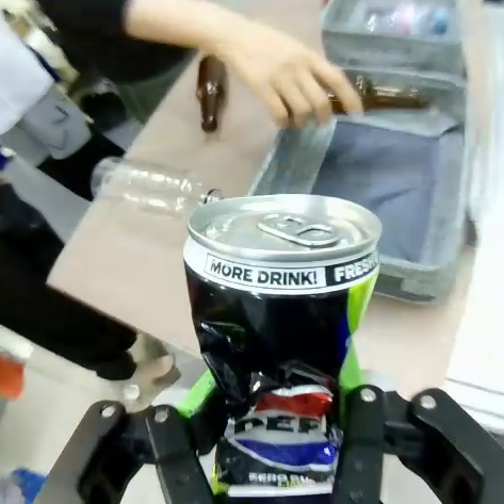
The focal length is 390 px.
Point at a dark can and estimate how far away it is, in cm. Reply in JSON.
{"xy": [282, 266], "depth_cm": 9.5}
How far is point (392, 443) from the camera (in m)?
0.094
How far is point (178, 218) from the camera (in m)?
0.555
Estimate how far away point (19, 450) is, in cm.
145.1
